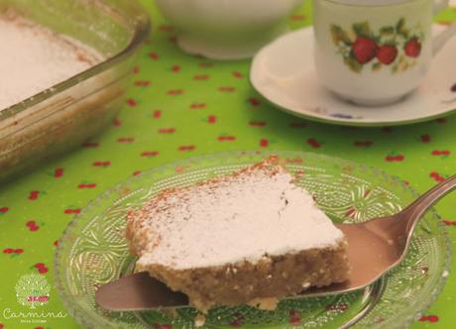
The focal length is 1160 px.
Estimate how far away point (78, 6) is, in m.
0.689
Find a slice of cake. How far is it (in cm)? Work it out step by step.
Pixel: (238, 239)
Endpoints: (127, 235), (345, 243)
Apparent span = sqrt((345 - 127)^2 + (243 - 235)^2) = 218 px
Real span ≈ 9.0 cm
Distance = focal length * real span / apparent span = 1160 * 9.0 / 218 = 47.9 cm
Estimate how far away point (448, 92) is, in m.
0.636
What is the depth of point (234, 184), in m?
0.516
